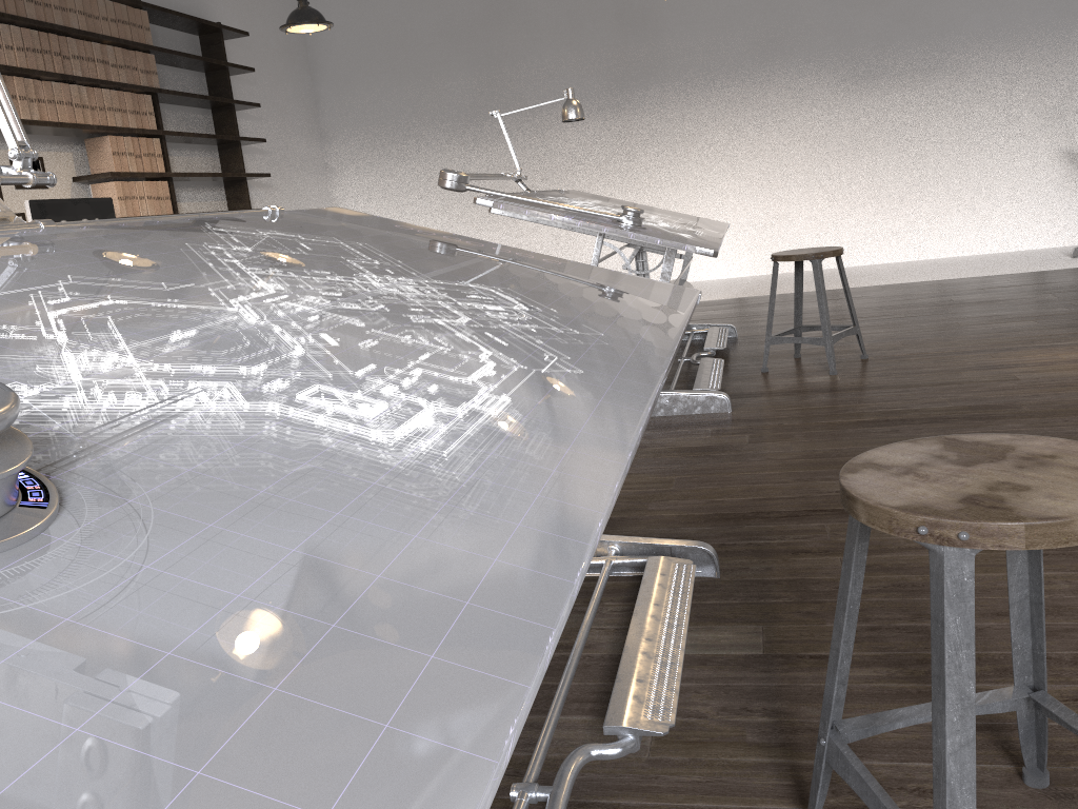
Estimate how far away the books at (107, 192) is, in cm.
571.3
